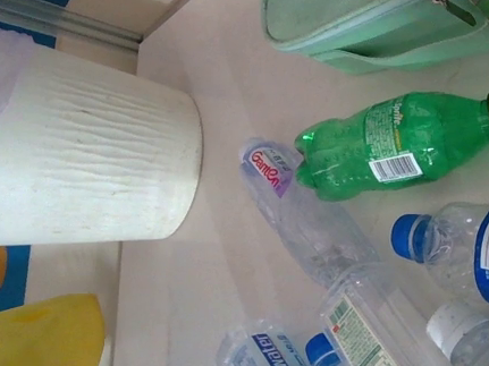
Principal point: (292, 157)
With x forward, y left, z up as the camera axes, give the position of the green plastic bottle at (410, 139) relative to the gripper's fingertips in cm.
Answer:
(17.5, -7.0, 4.4)
